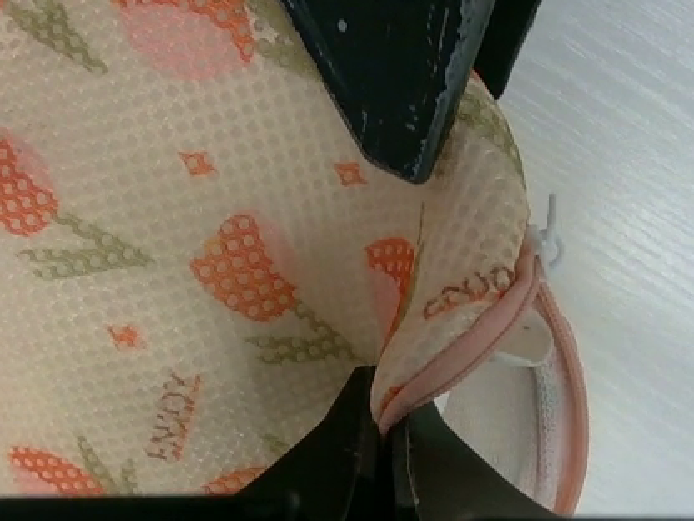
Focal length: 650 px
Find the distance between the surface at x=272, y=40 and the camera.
13.9 cm
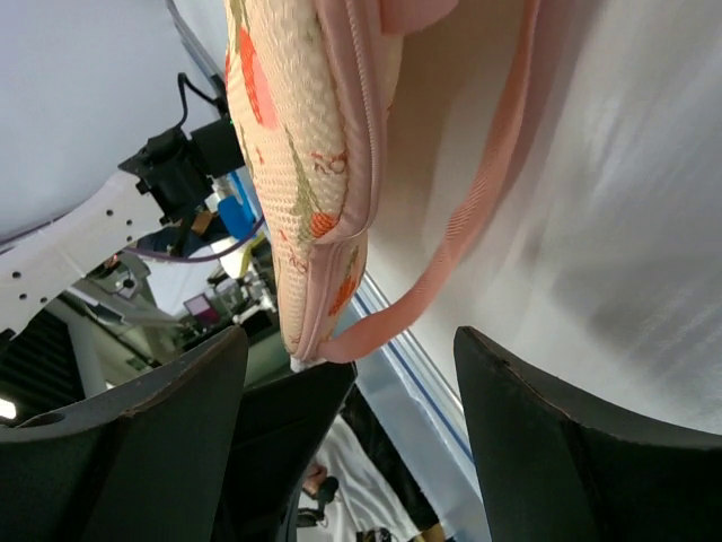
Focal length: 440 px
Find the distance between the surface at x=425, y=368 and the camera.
35.5 cm
